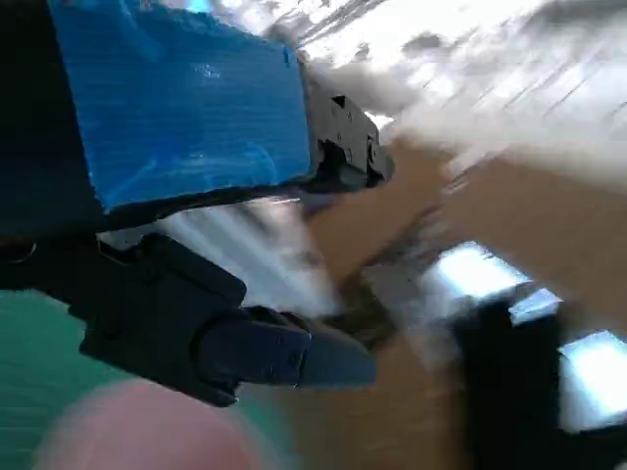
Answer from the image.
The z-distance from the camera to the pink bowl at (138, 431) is 310 millimetres.
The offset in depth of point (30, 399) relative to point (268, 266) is -817 millimetres.
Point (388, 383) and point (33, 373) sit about 2336 millimetres from each other.
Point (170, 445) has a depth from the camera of 330 millimetres.
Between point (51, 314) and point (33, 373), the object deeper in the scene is point (51, 314).
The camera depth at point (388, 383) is 2403 millimetres.
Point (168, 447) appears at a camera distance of 329 millimetres.
